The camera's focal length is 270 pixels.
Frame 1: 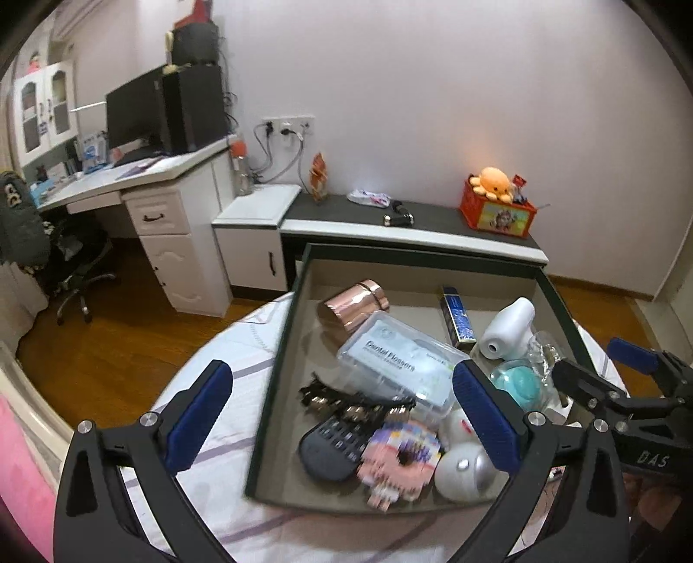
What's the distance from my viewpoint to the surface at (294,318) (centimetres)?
22.2 cm

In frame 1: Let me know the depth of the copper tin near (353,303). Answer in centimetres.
22.4 cm

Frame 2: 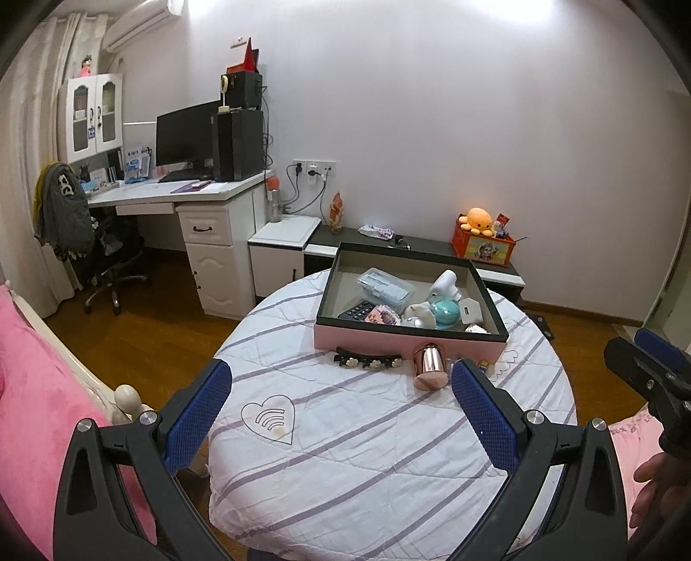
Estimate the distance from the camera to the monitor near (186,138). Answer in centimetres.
124.6 cm

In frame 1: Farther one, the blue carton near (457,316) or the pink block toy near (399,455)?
The blue carton

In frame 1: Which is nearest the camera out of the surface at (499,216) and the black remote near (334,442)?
The black remote near (334,442)

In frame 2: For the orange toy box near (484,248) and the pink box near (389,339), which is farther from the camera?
The orange toy box

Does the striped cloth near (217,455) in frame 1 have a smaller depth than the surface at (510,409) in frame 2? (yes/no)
No

